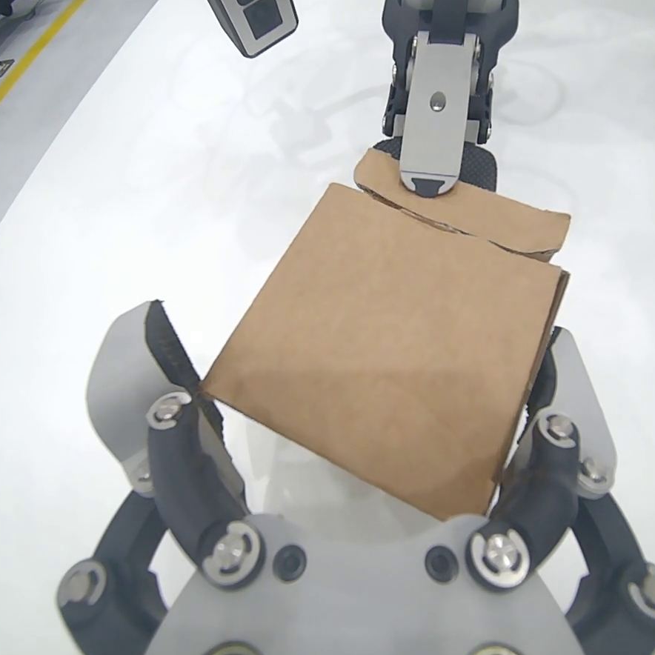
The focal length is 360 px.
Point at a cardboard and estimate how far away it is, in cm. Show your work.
Pixel: (393, 341)
Opposite edges: (285, 254), (532, 383)
Size in the image = √((532 - 285)² + (383 - 254)²) = 279 px
Real size ≈ 8.3 cm
Depth = focal length × real size / size in the image = 360 × 8.3 / 279 = 10.7 cm
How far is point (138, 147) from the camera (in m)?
0.245
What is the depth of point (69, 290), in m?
0.202
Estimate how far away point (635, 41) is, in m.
0.275
